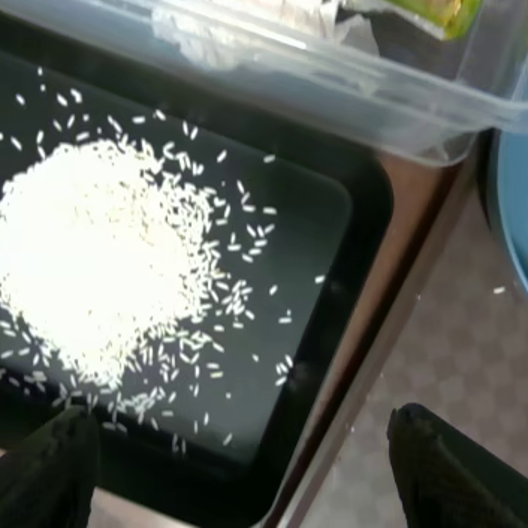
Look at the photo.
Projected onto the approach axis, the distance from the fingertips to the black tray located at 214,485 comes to 10.7 centimeters.
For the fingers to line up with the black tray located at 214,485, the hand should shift 1.3 centimeters to the left.
